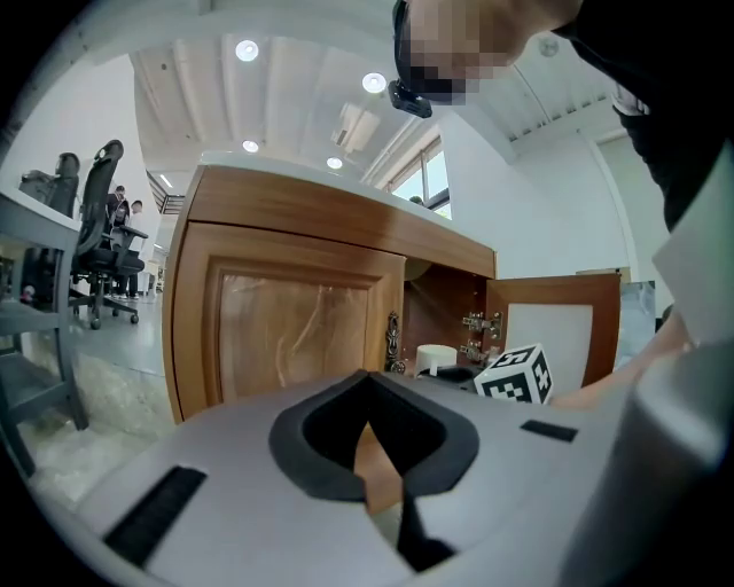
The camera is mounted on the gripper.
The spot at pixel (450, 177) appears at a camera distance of 2.75 meters.
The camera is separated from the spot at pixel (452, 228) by 0.29 meters.
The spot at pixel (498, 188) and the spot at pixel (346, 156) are 5.22 meters apart.
